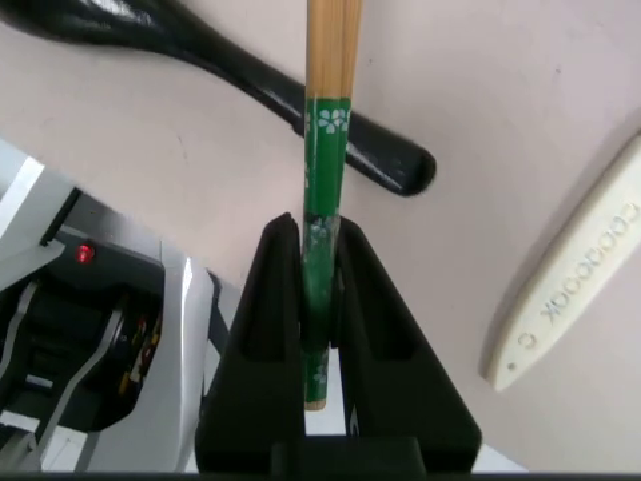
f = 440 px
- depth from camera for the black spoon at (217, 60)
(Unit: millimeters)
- 129 mm.
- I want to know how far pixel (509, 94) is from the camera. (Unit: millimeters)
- 147 mm.
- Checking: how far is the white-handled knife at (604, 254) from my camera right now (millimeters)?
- 161 mm.
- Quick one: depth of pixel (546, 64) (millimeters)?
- 148 mm.
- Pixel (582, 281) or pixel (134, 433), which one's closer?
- Pixel (582, 281).
